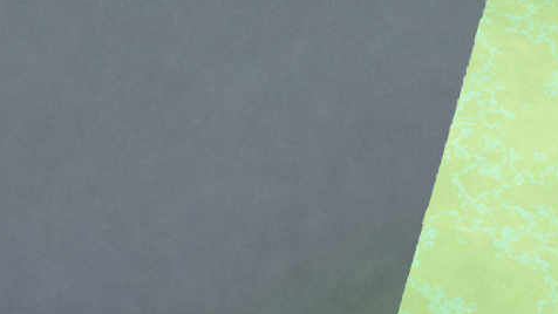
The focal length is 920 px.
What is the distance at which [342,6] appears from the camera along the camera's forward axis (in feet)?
1.315

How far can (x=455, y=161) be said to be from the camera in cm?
81.0

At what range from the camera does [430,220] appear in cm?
76.4

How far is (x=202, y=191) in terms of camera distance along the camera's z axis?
18.13 inches

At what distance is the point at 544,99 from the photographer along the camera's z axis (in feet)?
2.844

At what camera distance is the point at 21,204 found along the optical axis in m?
0.423

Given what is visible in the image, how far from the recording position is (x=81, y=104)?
1.282ft
